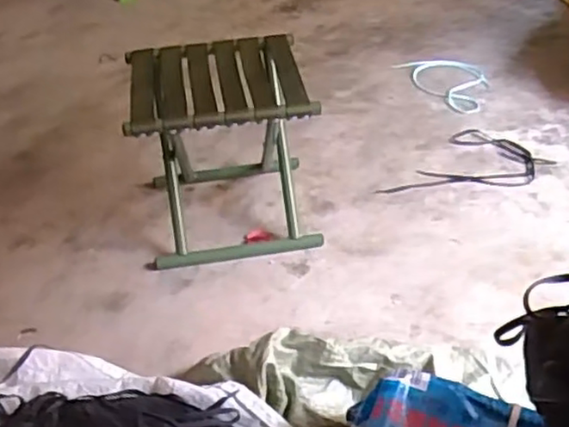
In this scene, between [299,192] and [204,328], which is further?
[299,192]

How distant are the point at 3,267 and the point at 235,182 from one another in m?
0.480

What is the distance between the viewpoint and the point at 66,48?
2063mm

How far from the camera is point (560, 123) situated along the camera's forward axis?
1515mm

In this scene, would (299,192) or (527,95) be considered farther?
(527,95)

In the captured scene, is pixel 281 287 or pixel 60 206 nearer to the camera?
pixel 281 287

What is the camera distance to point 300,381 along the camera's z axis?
0.908m

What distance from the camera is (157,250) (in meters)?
1.248

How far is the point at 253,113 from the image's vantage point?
1.042 metres

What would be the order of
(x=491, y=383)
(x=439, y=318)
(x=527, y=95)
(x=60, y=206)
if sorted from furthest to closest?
(x=527, y=95), (x=60, y=206), (x=439, y=318), (x=491, y=383)

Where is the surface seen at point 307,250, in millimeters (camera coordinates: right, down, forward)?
(43, 69, 1219)

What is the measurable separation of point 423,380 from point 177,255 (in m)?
0.577

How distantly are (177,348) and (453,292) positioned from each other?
1.528 ft

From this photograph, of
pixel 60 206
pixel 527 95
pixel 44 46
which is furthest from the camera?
pixel 44 46

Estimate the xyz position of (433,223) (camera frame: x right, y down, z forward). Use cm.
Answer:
(28.6, 1.9, 127.7)

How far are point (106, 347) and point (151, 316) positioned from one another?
0.092 meters

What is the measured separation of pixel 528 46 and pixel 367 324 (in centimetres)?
108.4

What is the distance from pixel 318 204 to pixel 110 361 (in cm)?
51.0

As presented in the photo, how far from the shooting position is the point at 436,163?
4.623ft

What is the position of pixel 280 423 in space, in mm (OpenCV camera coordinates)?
(-5, 270, 858)

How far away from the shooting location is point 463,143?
4.781 feet

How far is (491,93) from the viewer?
1.617 meters

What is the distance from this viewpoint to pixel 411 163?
141.5 cm
